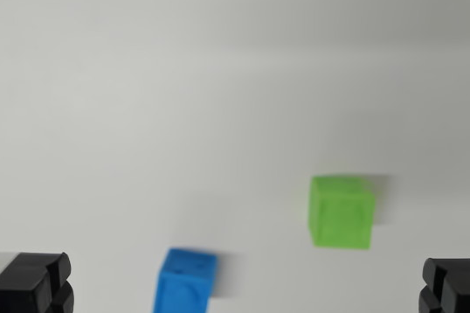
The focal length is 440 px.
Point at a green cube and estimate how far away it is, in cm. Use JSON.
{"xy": [342, 211], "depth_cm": 42.5}
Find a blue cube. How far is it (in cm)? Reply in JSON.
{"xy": [184, 286], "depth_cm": 45.0}
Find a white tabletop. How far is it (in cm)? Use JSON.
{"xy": [231, 71], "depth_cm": 43.8}
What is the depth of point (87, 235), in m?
0.48
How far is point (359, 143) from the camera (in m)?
0.46
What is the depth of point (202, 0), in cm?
42.3
